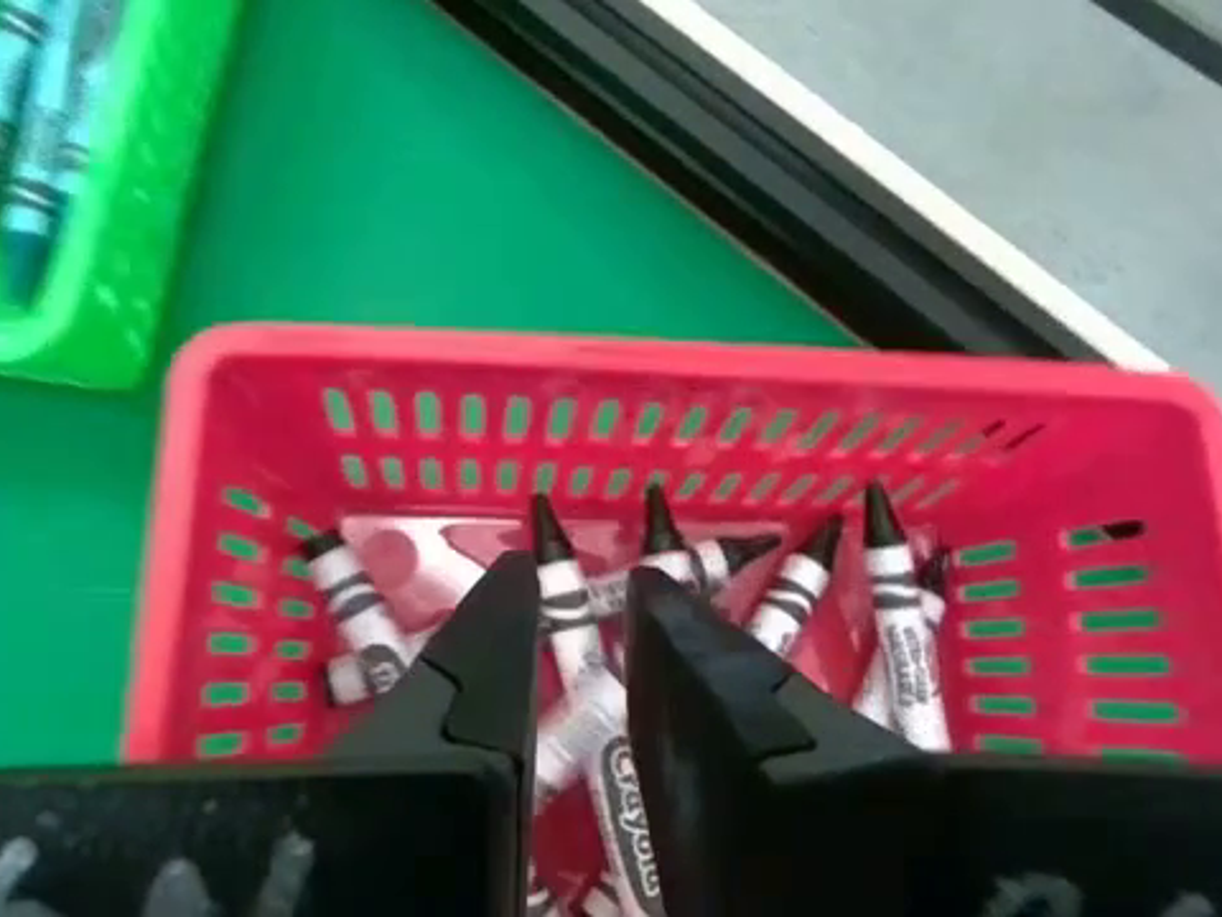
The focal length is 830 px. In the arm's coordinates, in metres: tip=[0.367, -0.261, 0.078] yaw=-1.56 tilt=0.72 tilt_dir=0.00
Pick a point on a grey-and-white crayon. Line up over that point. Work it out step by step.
Grey-and-white crayon: pixel (370, 632)
Spot straight below the gripper: (557, 640)
Error right in the picture ~ -0.033 m
Error up in the picture ~ 0.001 m
Picture right, in the arm's axes = (cos(yaw), sin(yaw)) = (cos(-1.56), sin(-1.56)) = (0.011, -1.000)
Picture up, in the arm's axes = (-sin(yaw), cos(yaw)) = (1.000, 0.011)
Move = error right * picture right + error up * picture up = -0.033 * (0.011, -1.000) + 0.001 * (1.000, 0.011) = (0.001, 0.033) m
Goal = tip + move = (0.367, -0.261) + (0.001, 0.033) = (0.368, -0.228) m
Distance to move = sqrt(0.001**2 + 0.033**2) = 0.033 m
Lined up before the move (within 0.02 m)? 0.033 >= 0.02, so no
